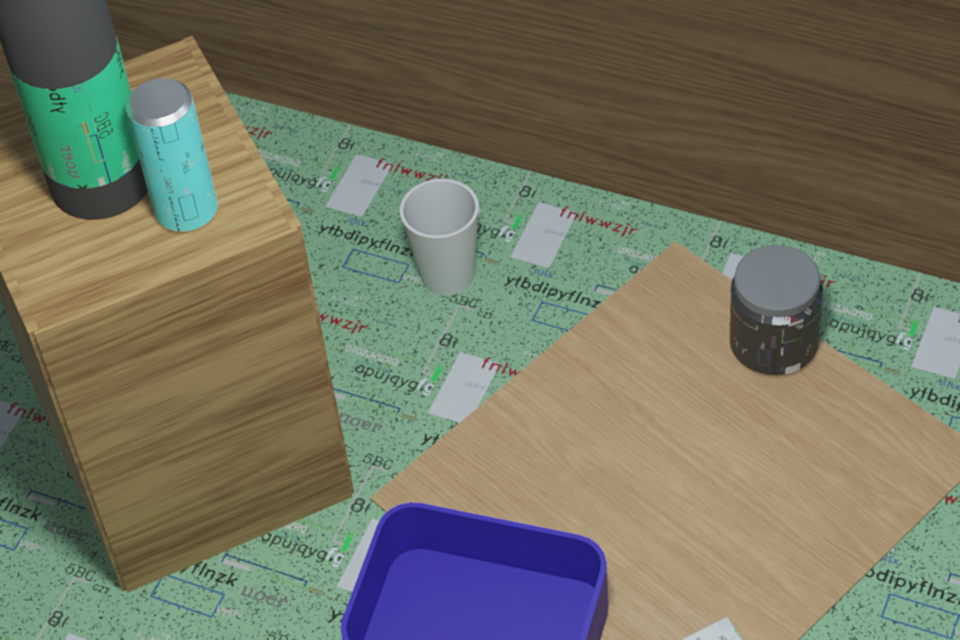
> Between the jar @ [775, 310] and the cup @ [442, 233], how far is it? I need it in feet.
About 1.2 feet.
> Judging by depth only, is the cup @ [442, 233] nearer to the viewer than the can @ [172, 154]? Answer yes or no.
No.
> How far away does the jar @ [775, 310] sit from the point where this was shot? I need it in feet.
About 7.0 feet.
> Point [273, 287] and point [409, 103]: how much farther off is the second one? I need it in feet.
About 5.9 feet.
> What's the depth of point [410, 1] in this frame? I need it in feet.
About 12.7 feet.
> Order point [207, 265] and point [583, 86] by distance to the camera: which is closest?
Point [207, 265].
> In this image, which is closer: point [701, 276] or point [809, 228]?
Point [701, 276].
